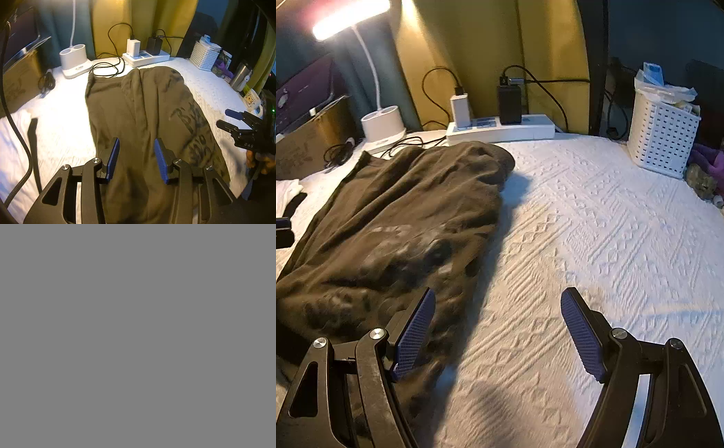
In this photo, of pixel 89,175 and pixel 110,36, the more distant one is pixel 110,36.
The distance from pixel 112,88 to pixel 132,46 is 0.170 m.
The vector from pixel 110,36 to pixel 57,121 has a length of 0.301 m.
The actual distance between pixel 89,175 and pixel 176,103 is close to 0.214 m.
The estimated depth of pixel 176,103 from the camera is 0.224 m.
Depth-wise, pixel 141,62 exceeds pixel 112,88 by 0.083 m.
